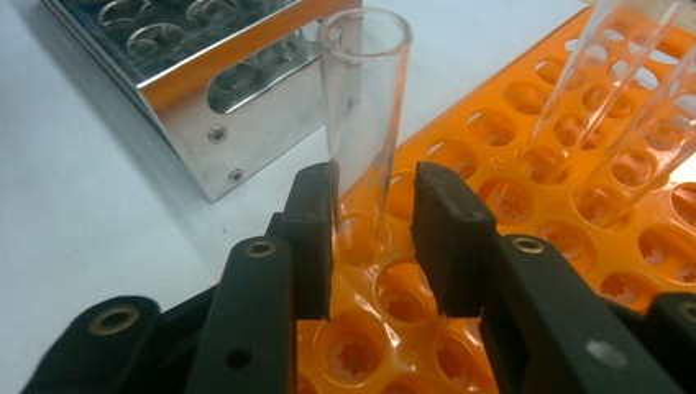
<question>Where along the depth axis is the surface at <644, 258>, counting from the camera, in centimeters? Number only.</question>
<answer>11</answer>
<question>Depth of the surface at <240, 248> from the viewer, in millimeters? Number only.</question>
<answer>71</answer>
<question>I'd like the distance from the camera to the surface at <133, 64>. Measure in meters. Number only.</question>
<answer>0.12</answer>
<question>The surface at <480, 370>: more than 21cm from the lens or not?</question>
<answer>no</answer>
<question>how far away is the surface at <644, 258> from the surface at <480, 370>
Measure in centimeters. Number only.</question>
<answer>6</answer>
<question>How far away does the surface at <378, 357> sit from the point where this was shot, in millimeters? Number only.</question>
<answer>95</answer>
